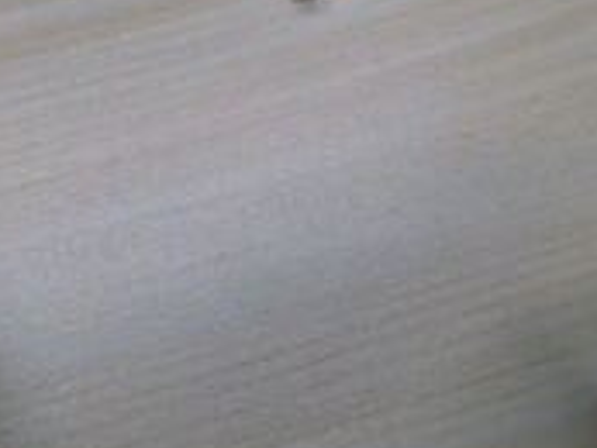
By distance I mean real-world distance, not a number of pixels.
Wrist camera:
Operator: The point at (29, 339) from the point at (260, 325), distance? Tell me briefly.
Robot: Close to 31 mm.
Operator: How far does the point at (157, 91) lie from the point of view of this shot? Answer in a sentence.
Robot: The depth is 117 mm.
Operator: Quick one: the point at (360, 53) nearer the lens than the point at (260, 325)?
Robot: no
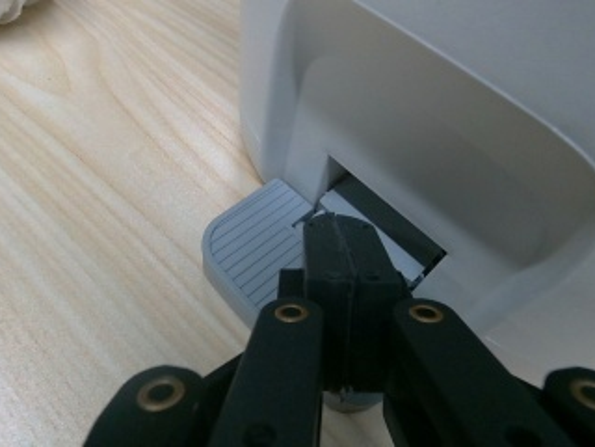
Operator: The point at (549, 237) from the point at (540, 289), distance? Tell me briefly.
Robot: Close to 13 mm.
Operator: How far does the point at (540, 289) lie from the point of view of this shot? Answer in a sentence.
Robot: The depth is 79 mm.
Operator: Quick one: the point at (560, 254) nearer the lens than the point at (129, 202)?
Robot: yes
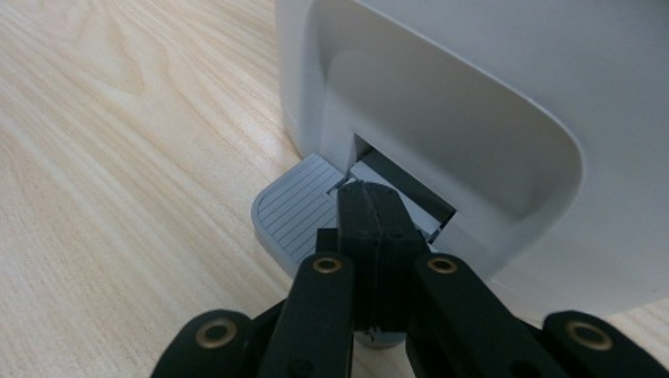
Operator: The point at (74, 186) from the point at (407, 125), distance? Tell me briefly.
Robot: Close to 119 mm.
Operator: How far does the point at (475, 147) lie from the point of view of this shot? Answer in a sentence.
Robot: The depth is 77 mm.
Operator: Quick one: the point at (417, 104) nearer the lens than the point at (74, 186)?
Robot: yes
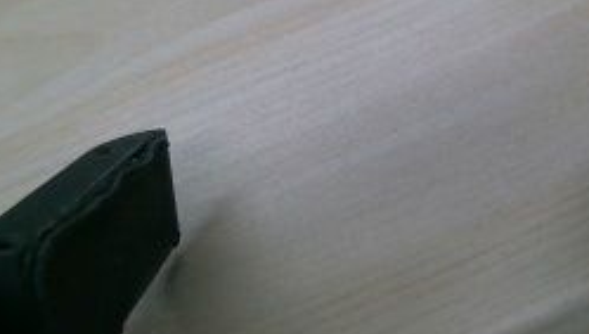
Operator: The point at (405, 302) from the point at (294, 91), distance? Tell me briefly.
Robot: Close to 48 mm.
Operator: How far does the point at (303, 121) lie from the point of view of this shot? Answer in a sentence.
Robot: The depth is 108 mm.
Operator: Quick one: the point at (24, 53) nearer the lens than the point at (405, 302)?
Robot: no
